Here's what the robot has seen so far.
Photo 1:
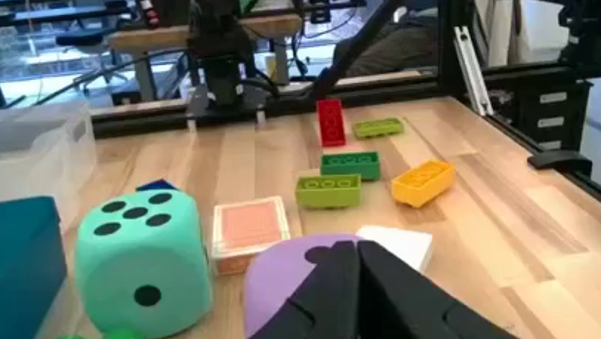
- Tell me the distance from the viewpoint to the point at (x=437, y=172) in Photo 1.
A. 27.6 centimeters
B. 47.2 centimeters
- B.
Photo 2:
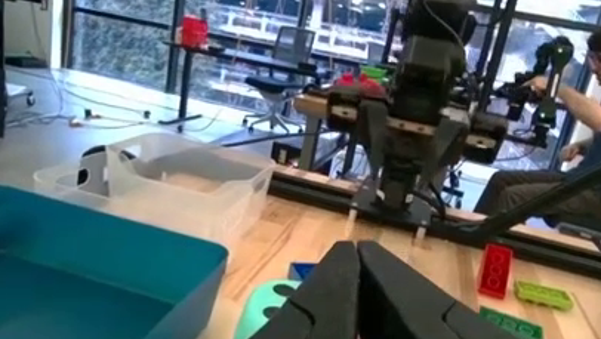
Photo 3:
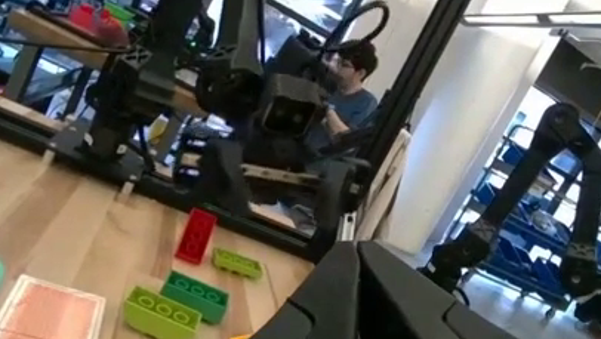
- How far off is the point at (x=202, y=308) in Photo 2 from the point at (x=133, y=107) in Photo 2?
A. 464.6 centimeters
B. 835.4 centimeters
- A.
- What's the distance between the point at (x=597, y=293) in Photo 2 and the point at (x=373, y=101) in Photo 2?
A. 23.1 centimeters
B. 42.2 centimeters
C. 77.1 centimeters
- B.
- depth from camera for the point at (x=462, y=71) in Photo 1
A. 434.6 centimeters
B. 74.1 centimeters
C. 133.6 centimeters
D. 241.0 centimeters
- B.
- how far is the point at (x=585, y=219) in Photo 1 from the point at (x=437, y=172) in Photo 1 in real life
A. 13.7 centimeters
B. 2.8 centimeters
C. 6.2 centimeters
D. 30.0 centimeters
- A.
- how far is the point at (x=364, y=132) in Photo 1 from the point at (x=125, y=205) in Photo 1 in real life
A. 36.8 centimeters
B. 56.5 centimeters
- A.
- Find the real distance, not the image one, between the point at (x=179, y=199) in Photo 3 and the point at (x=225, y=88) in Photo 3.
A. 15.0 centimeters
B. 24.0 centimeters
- B.
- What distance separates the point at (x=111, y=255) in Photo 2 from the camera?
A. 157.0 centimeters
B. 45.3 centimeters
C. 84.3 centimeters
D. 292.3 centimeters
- B.
